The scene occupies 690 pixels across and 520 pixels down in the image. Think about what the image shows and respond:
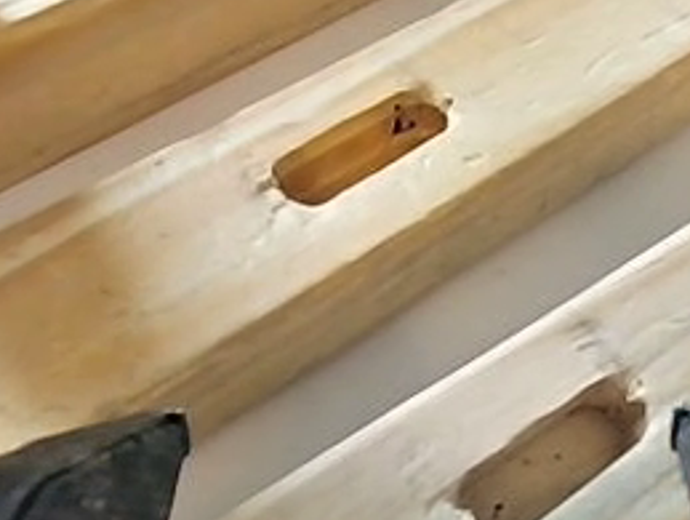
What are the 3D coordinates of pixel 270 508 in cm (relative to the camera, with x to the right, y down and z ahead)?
(-1.0, 3.2, 10.2)

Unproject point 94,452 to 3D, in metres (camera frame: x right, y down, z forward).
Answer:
(-0.024, 0.019, 0.082)

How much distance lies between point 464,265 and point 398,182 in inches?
0.85

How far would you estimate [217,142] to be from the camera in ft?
0.42

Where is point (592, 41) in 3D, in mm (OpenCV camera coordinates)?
(42, -36, 138)

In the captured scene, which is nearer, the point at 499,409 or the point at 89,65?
the point at 499,409

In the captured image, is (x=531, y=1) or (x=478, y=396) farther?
(x=531, y=1)

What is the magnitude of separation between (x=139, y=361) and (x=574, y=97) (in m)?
0.08

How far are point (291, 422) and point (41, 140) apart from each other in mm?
64

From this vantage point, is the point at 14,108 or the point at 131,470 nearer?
the point at 131,470

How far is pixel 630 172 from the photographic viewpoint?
149 millimetres

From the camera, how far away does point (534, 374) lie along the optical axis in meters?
0.11

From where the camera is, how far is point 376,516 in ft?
0.33

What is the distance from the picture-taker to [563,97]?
0.13 m

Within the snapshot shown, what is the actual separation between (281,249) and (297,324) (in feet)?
0.04

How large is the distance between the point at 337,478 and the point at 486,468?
0.02 metres

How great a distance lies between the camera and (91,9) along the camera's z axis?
13.5cm

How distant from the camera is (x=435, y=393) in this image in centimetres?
10.9

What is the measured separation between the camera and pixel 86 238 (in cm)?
12.0

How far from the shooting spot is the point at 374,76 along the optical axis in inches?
5.30

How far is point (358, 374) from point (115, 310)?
1.45 inches
